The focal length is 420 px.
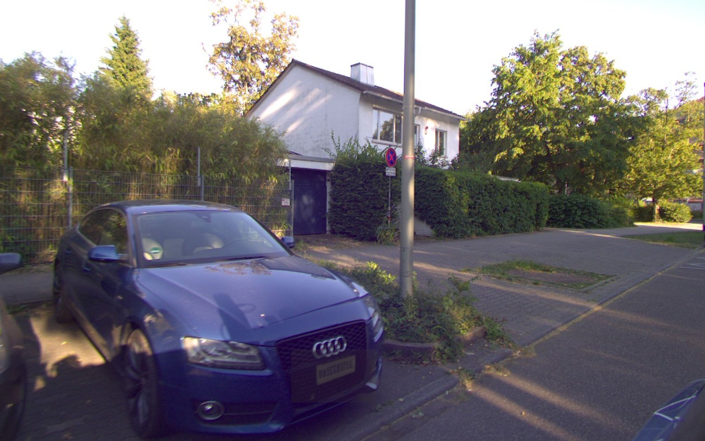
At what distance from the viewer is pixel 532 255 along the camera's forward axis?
37.3 feet

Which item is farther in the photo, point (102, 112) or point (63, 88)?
point (102, 112)

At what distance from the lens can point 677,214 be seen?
118 ft

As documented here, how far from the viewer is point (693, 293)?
7.45m

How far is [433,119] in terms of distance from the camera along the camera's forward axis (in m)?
24.3

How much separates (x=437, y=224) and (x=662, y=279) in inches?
292

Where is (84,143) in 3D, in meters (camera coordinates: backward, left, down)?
(-7.44, 4.91, -1.35)

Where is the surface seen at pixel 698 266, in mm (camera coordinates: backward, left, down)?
(-10602, -8140, 1040)

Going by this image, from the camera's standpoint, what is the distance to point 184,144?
9.01 metres

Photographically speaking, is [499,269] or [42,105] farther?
[499,269]

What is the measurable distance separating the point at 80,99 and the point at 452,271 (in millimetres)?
7773

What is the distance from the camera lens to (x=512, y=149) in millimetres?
28525

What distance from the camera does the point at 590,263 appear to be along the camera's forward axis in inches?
414

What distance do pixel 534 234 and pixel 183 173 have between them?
14301 mm

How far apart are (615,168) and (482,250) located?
23446 mm

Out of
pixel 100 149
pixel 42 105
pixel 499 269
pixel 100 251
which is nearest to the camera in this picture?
pixel 100 251

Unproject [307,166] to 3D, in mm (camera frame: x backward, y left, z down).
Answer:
(-14259, 1529, -1751)

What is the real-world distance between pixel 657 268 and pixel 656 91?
3191cm

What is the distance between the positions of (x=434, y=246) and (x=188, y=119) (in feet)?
24.7

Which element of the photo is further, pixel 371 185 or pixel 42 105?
pixel 371 185

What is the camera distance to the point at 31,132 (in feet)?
22.0

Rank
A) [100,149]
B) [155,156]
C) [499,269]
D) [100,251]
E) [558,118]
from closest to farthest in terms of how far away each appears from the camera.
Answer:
[100,251], [100,149], [155,156], [499,269], [558,118]

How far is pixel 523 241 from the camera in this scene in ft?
49.0
